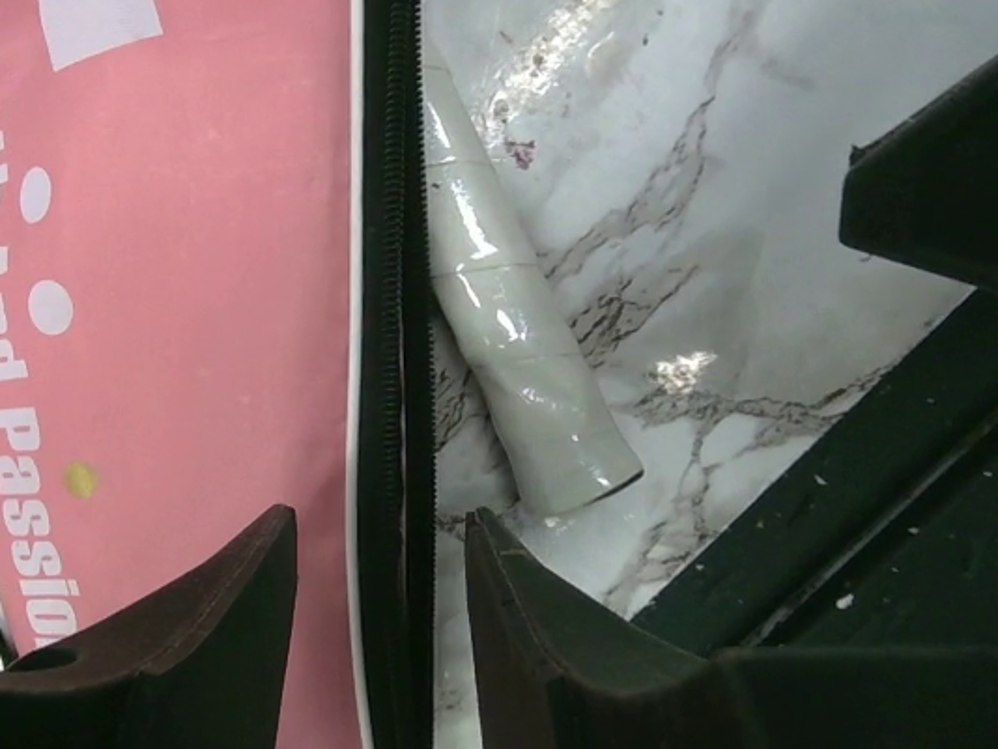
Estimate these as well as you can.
> Looking at the fingertips, which is closer: the pale racket handle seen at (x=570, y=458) or the pink cover bag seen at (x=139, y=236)?
The pale racket handle.
